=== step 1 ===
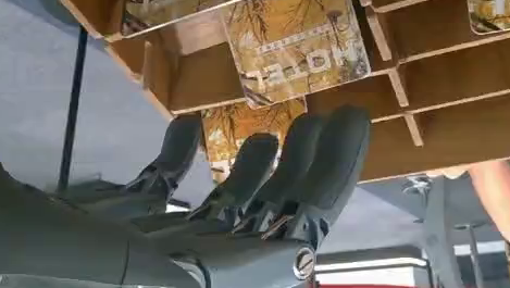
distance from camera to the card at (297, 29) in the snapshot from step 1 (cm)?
~18.0 centimeters

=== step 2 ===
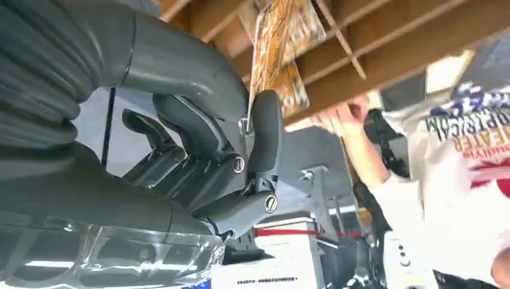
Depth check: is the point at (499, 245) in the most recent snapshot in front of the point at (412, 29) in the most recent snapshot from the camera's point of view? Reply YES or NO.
NO

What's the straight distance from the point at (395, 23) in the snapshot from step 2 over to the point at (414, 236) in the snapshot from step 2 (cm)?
~70.5 centimeters

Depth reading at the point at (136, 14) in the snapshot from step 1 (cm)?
~14.3 centimeters

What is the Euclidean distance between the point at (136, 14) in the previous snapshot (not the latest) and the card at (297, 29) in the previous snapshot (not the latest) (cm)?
~6.4 centimeters

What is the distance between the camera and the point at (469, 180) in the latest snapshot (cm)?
~69.7 centimeters

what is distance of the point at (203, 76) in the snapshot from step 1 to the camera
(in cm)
~21.1 centimeters

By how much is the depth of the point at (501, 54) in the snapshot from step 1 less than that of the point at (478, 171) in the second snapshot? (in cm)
52.0 centimeters

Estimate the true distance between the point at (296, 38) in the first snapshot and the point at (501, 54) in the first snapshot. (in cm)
~8.0 centimeters

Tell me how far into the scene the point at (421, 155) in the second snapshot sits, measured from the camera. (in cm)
~76.4 centimeters

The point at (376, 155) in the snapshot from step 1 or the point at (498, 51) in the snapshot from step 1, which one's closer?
the point at (498, 51) in the snapshot from step 1

